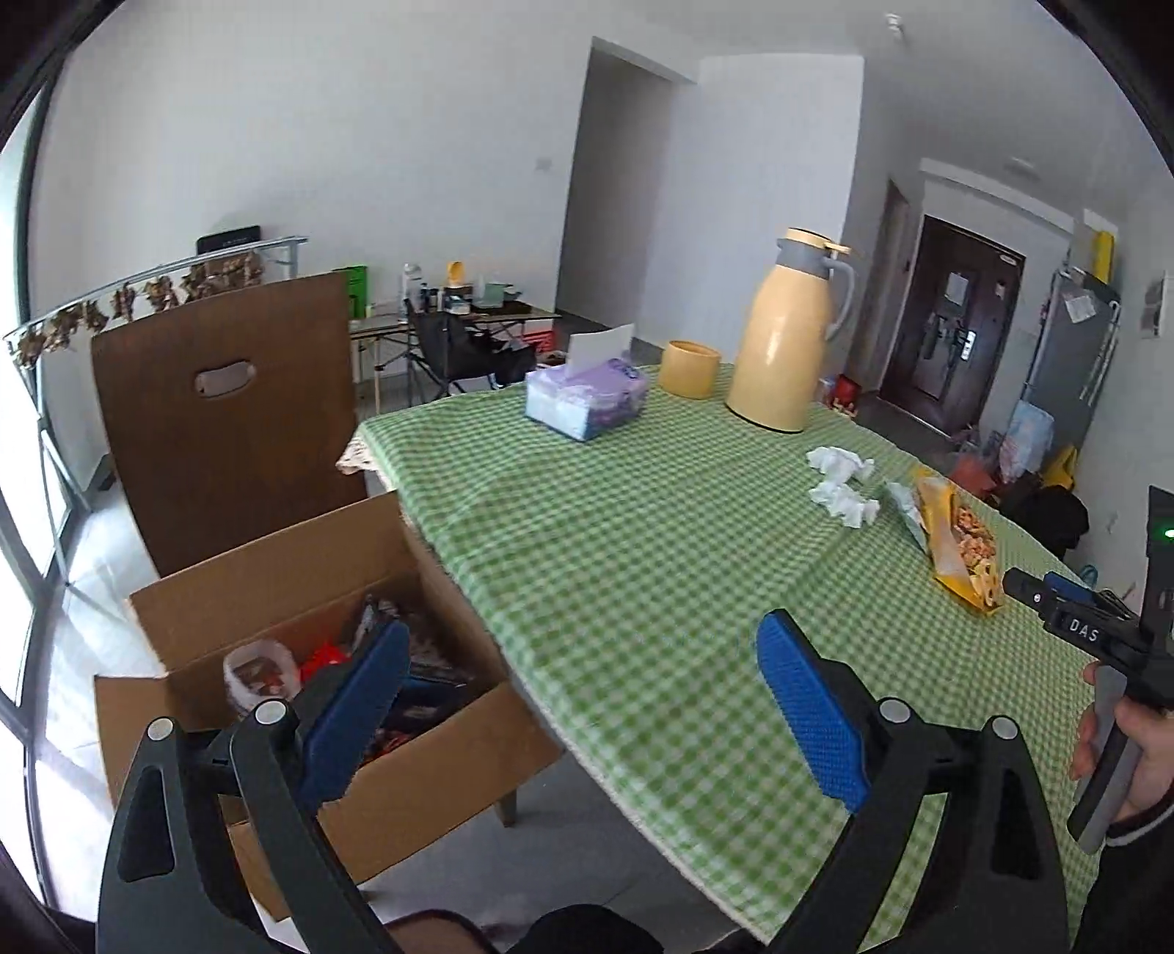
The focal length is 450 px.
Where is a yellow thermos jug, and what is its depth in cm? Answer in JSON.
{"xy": [776, 372], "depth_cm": 60.2}
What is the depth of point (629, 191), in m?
3.212
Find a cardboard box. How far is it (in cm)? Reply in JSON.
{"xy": [295, 584], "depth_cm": 34.1}
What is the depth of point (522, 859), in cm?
67.6
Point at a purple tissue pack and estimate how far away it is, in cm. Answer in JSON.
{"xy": [601, 398], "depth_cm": 50.4}
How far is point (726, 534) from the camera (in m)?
0.403
